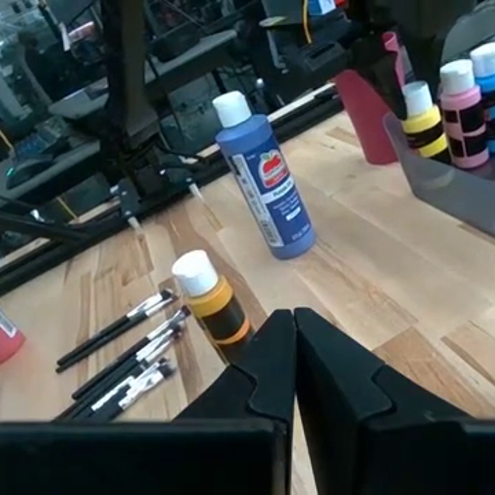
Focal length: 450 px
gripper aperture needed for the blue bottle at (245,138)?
around 4.7cm
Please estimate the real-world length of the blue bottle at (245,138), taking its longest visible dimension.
around 16.5cm
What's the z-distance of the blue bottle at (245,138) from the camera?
around 38.5cm
